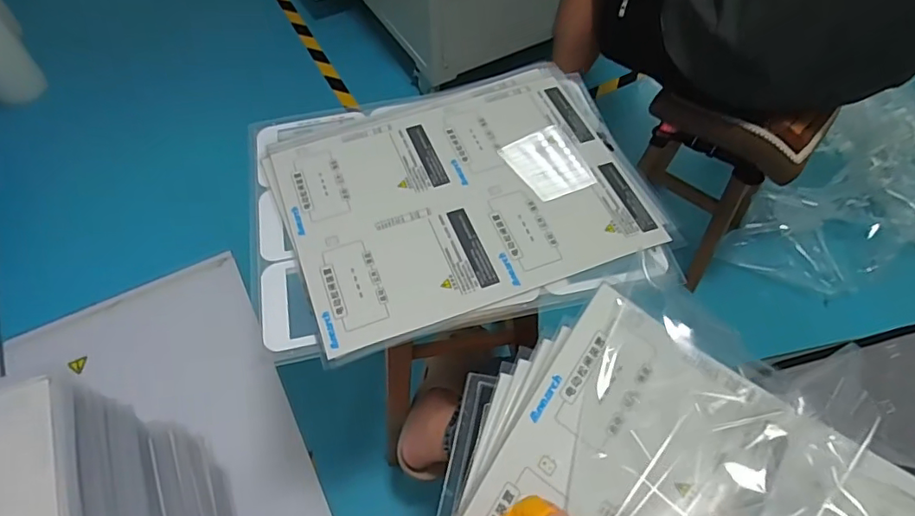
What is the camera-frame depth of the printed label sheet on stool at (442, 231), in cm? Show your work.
Edge pixels: (296, 260), (622, 154)
Real span across the line of sight ≈ 38.1 cm
Span in pixels = √((622 − 296)² + (260 − 154)²) = 343 px
Focal length ≈ 550 px
Depth = focal length × real span ÷ span in pixels = 550 × 38.1 ÷ 343 = 61.1 cm
